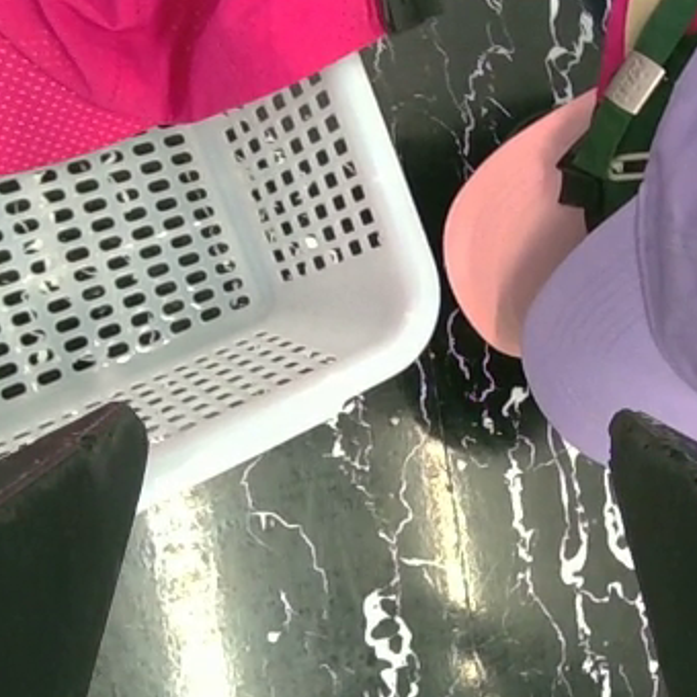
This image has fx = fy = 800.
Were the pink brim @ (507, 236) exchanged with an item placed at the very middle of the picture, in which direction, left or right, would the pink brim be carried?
left
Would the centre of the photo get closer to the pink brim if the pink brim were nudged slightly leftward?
yes
